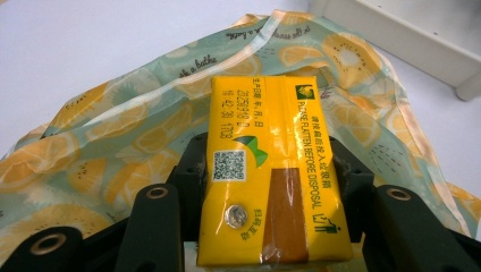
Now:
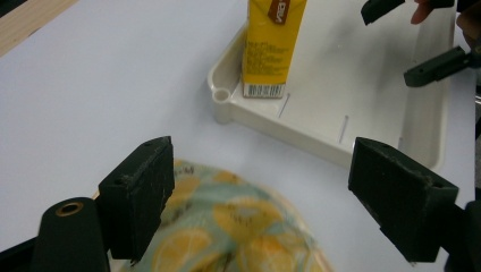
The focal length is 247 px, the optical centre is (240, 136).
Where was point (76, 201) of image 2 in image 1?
on the gripper
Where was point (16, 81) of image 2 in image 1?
out of view
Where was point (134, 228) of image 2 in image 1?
on the gripper
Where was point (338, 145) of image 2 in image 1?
[433, 37]
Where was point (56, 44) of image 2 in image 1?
out of view
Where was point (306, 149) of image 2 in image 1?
[393, 49]
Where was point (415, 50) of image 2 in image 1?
out of view
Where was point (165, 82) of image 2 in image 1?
out of view
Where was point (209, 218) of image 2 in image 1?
[320, 46]
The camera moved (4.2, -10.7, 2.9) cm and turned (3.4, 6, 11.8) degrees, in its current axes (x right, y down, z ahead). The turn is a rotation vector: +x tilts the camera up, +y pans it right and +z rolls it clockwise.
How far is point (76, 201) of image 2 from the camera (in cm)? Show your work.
Match in image 1: it moves with the camera, so can't triangulate
Depth by eye ~ 6.5 cm
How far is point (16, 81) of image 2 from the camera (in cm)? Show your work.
Match in image 1: out of view, so can't triangulate
Depth by eye ~ 26.1 cm
